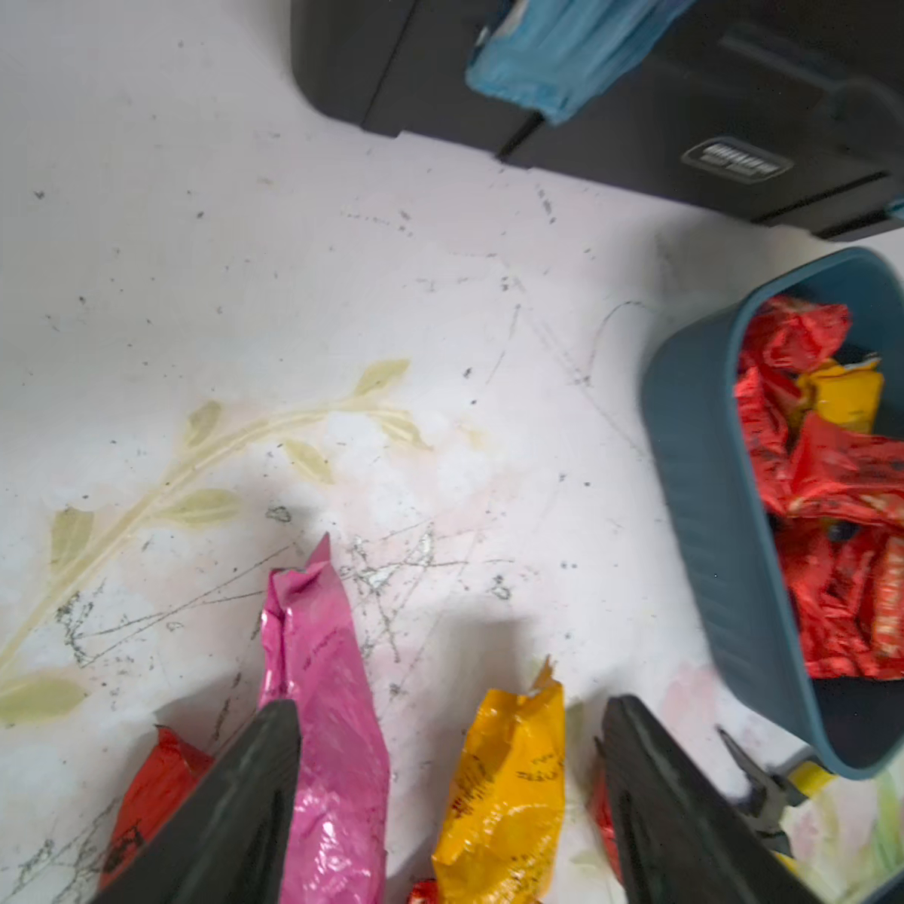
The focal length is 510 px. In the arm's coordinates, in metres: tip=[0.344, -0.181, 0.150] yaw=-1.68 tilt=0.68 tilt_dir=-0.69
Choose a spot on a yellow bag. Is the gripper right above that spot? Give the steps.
Yellow bag: pixel (493, 855)
Where the gripper would land: (336, 607)
Gap right in the picture ≈ 0.065 m
Gap up in the picture ≈ -0.097 m
Picture right, in the arm's axes = (cos(yaw), sin(yaw)) = (cos(-1.68), sin(-1.68)) = (-0.109, -0.994)
Picture up, in the arm's axes = (-sin(yaw), cos(yaw)) = (0.994, -0.109)
Move = gap right × picture right + gap up × picture up = 0.065 × (-0.109, -0.994) + (-0.097) × (0.994, -0.109) = (-0.104, -0.054) m
New position = tip + move = (0.344, -0.181) + (-0.104, -0.054) = (0.240, -0.235) m
Distance to move = √((-0.104)² + (-0.054)²) = 0.117 m
Lined up (within 0.02 m)? 0.117 ≥ 0.02, so no
